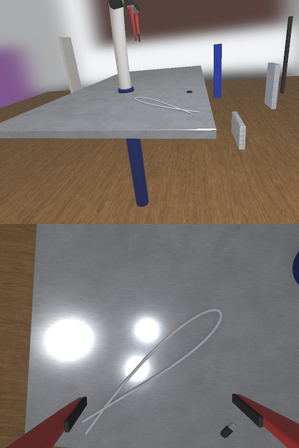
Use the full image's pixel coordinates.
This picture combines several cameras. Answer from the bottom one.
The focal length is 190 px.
fingertips → the plug: 34.4 cm
